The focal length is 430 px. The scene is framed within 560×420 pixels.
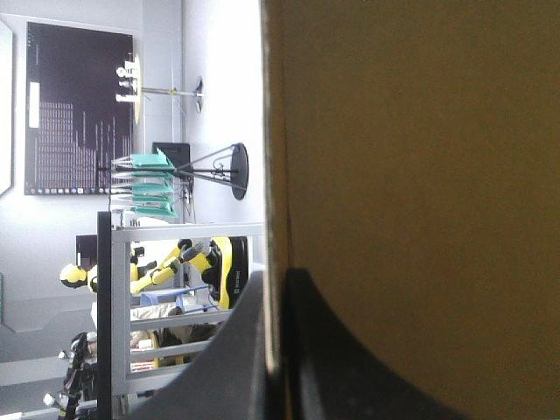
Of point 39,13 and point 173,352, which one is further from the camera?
point 39,13

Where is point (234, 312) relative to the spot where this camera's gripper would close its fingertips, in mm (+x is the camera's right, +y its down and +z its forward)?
(-10, -5, -28)

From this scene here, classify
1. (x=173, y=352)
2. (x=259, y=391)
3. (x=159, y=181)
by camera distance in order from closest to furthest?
1. (x=259, y=391)
2. (x=173, y=352)
3. (x=159, y=181)

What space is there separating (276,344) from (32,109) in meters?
5.530

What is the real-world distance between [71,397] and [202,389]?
2.004 meters

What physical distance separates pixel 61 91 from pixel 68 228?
1557 millimetres

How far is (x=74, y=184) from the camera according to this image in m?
4.942

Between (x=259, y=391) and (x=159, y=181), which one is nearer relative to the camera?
(x=259, y=391)

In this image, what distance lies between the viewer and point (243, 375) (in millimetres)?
69

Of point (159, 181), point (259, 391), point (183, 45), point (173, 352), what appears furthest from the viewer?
point (183, 45)

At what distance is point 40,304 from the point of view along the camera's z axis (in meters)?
4.781

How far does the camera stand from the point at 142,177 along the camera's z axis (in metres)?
3.771

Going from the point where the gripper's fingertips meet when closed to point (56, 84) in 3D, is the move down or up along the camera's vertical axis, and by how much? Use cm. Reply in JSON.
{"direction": "up", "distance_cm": 120.7}

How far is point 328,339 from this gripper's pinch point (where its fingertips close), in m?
0.040

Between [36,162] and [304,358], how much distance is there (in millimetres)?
5460

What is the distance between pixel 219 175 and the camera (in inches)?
155.86

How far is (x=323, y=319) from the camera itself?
8.8 cm

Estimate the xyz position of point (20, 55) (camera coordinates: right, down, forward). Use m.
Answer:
(-2.814, -1.465, 4.810)

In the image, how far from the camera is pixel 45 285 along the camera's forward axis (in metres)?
4.807

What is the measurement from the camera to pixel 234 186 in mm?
3762

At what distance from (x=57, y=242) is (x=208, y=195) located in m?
1.809

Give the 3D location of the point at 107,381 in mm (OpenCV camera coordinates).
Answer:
(-590, 675, 1523)

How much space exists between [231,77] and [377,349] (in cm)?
396.7

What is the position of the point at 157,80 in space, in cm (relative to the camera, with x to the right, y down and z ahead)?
(-144.2, -130.2, 524.7)

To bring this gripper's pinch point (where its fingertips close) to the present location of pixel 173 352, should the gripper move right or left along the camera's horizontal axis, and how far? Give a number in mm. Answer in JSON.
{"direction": "left", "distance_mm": 503}

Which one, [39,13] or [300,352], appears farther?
[39,13]

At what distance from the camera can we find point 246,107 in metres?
3.617
